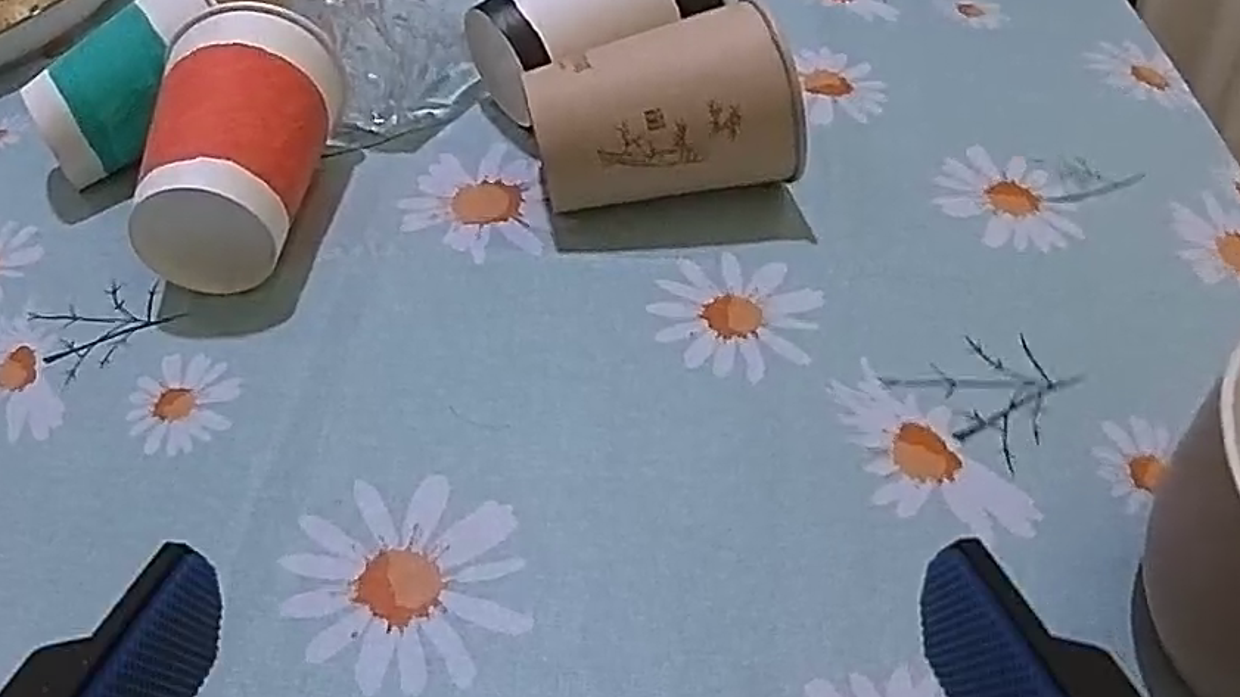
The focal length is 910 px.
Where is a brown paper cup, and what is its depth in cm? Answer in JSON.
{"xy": [673, 128], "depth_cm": 28.9}
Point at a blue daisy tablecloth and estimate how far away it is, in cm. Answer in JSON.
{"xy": [577, 394], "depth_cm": 26.8}
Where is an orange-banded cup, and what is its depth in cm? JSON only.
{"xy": [233, 151], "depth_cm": 27.8}
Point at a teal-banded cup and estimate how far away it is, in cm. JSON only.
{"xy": [105, 99], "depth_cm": 33.0}
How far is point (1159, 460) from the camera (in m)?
0.23
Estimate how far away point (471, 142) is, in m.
0.36
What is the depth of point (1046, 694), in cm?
7.7
